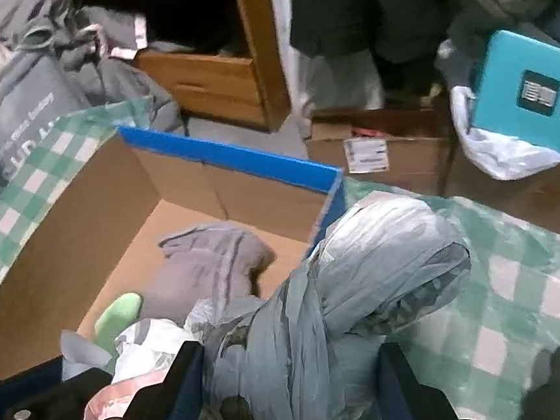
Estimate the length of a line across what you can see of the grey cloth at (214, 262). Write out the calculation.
Actual span ~ 10.6 cm
Endpoints: (143, 294), (263, 242)
Span in the image = sqrt((263 - 143)**2 + (294 - 242)**2) = 131 px
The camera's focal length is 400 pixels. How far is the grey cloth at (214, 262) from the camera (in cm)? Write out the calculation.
Distance = focal length * actual span / span in the image = 400 * 10.6 / 131 = 32.4 cm
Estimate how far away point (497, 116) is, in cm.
44.0
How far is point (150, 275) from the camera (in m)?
0.381
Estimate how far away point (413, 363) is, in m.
0.286
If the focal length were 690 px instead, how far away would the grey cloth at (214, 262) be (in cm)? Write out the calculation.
Distance = focal length * actual span / span in the image = 690 * 10.6 / 131 = 55.8 cm
